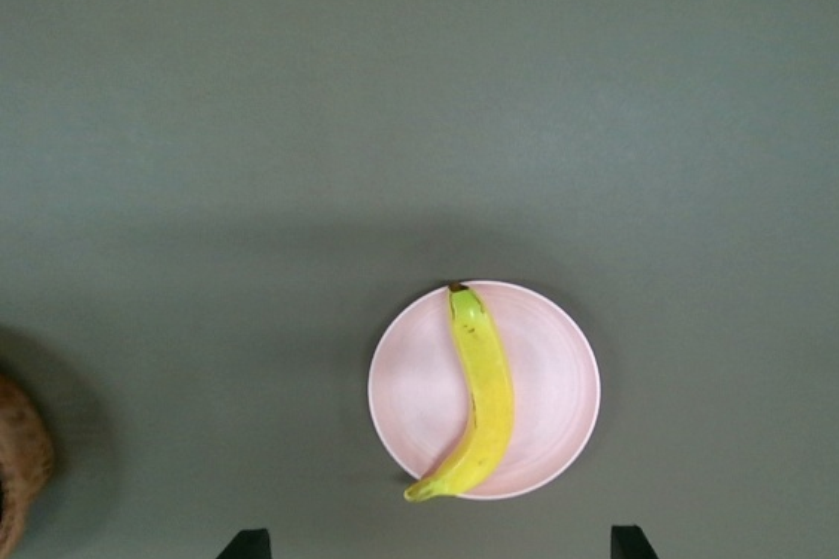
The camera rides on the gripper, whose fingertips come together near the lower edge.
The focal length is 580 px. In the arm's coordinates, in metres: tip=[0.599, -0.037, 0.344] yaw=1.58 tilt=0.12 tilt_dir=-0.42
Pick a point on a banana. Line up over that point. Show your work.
Banana: pixel (481, 448)
Going straight down, the gripper lands at: (481, 316)
Gap right in the picture ≈ -0.002 m
Gap up in the picture ≈ -0.117 m
Picture right, in the arm's axes = (cos(yaw), sin(yaw)) = (cos(1.58), sin(1.58)) = (-0.009, 1.000)
Picture up, in the arm's axes = (-sin(yaw), cos(yaw)) = (-1.000, -0.009)
Move = gap right × picture right + gap up × picture up = -0.002 × (-0.009, 1.000) + (-0.117) × (-1.000, -0.009) = (0.117, -0.001) m
Target = tip + move = (0.599, -0.037) + (0.117, -0.001) = (0.716, -0.038) m
Distance to move = √(0.117² + (-0.001)²) = 0.117 m
Lined up before the move (within 0.02 m)? 0.117 ≥ 0.02, so no
